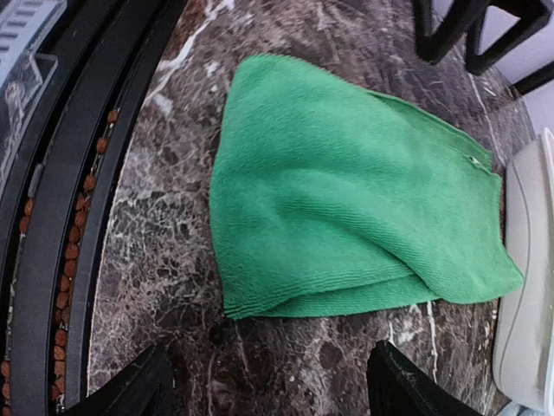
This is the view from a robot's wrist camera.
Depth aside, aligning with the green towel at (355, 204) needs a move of 5 cm to the right and 2 cm up.
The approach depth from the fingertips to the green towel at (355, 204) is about 8 cm.
